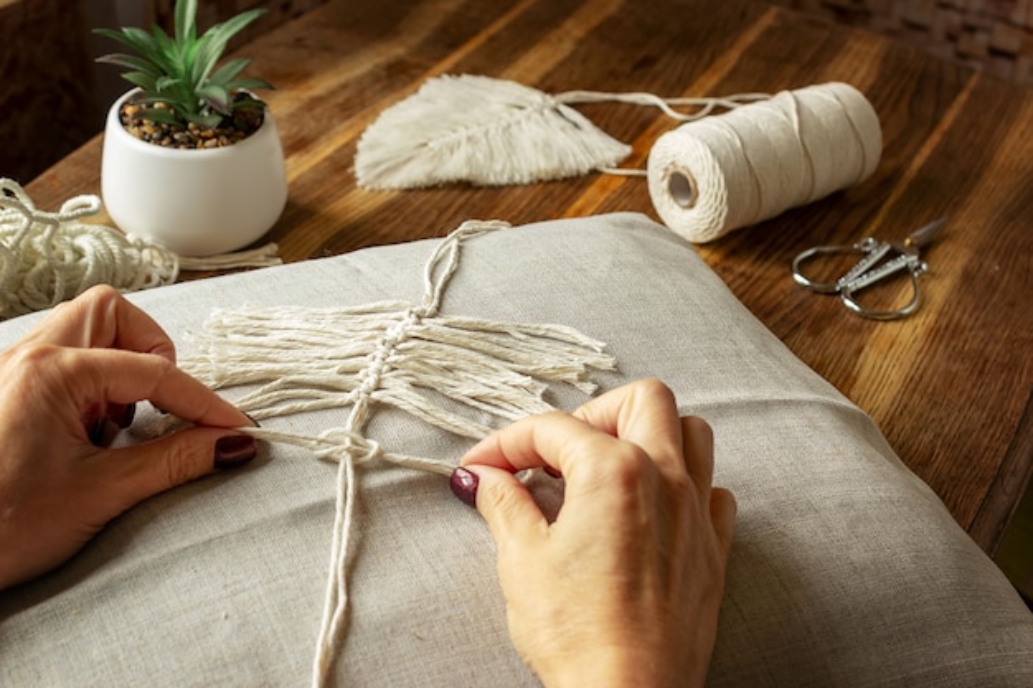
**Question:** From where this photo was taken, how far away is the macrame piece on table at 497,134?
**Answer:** 114.2 centimeters.

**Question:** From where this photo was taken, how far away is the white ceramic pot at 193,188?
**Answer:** 98.4 centimeters.

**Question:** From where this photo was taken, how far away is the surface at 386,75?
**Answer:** 120.6 centimeters.

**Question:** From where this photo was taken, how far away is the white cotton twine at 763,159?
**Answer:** 107.1 centimeters.

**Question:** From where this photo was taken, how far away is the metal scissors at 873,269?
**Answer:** 106.1 centimeters.

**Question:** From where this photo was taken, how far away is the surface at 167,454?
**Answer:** 77.3 centimeters.

